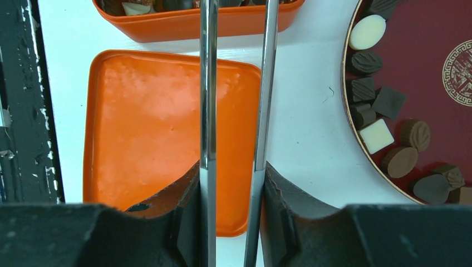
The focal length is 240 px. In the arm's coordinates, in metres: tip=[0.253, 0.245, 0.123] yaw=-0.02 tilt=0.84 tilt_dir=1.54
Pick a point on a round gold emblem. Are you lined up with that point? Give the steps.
Round gold emblem: pixel (457, 64)
Going straight down, the gripper lands at: (231, 144)
Error right in the image ≈ 0.238 m
Error up in the image ≈ 0.086 m
Image right, in the arm's axes = (cos(yaw), sin(yaw)) = (cos(-0.02), sin(-0.02)) = (1.000, -0.020)
Image up, in the arm's axes = (-sin(yaw), cos(yaw)) = (0.020, 1.000)
Move = error right × image right + error up × image up = 0.238 × (1.000, -0.020) + 0.086 × (0.020, 1.000) = (0.240, 0.081) m
Target = tip + move = (0.253, 0.245) + (0.240, 0.081) = (0.493, 0.326) m
Length of the move = √(0.240² + 0.081²) = 0.253 m
Lined up (within 0.02 m)? 0.253 ≥ 0.02, so no
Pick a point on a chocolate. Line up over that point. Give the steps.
Chocolate: pixel (398, 161)
Going straight down, the gripper lands at: (231, 144)
Error right in the image ≈ 0.170 m
Error up in the image ≈ -0.015 m
Image right, in the arm's axes = (cos(yaw), sin(yaw)) = (cos(-0.02), sin(-0.02)) = (1.000, -0.020)
Image up, in the arm's axes = (-sin(yaw), cos(yaw)) = (0.020, 1.000)
Move = error right × image right + error up × image up = 0.170 × (1.000, -0.020) + (-0.015) × (0.020, 1.000) = (0.170, -0.018) m
Target = tip + move = (0.253, 0.245) + (0.170, -0.018) = (0.423, 0.227) m
Length of the move = √(0.170² + (-0.018)²) = 0.171 m
Lined up to begin with (within 0.02 m)? 0.171 ≥ 0.02, so no
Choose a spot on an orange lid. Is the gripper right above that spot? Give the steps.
Orange lid: pixel (141, 152)
Going straight down, the gripper lands at: (231, 144)
Error right in the image ≈ -0.099 m
Error up in the image ≈ -0.009 m
Image right, in the arm's axes = (cos(yaw), sin(yaw)) = (cos(-0.02), sin(-0.02)) = (1.000, -0.020)
Image up, in the arm's axes = (-sin(yaw), cos(yaw)) = (0.020, 1.000)
Move = error right × image right + error up × image up = -0.099 × (1.000, -0.020) + (-0.009) × (0.020, 1.000) = (-0.099, -0.007) m
Target = tip + move = (0.253, 0.245) + (-0.099, -0.007) = (0.154, 0.238) m
Length of the move = √((-0.099)² + (-0.007)²) = 0.099 m
Lined up (within 0.02 m)? 0.099 ≥ 0.02, so no
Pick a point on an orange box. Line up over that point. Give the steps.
Orange box: pixel (169, 25)
Going straight down, the gripper lands at: (231, 144)
Error right in the image ≈ -0.056 m
Error up in the image ≈ 0.113 m
Image right, in the arm's axes = (cos(yaw), sin(yaw)) = (cos(-0.02), sin(-0.02)) = (1.000, -0.020)
Image up, in the arm's axes = (-sin(yaw), cos(yaw)) = (0.020, 1.000)
Move = error right × image right + error up × image up = -0.056 × (1.000, -0.020) + 0.113 × (0.020, 1.000) = (-0.054, 0.114) m
Target = tip + move = (0.253, 0.245) + (-0.054, 0.114) = (0.199, 0.359) m
Length of the move = √((-0.054)² + 0.114²) = 0.126 m
Lined up to begin with (within 0.02 m)? 0.126 ≥ 0.02, so no
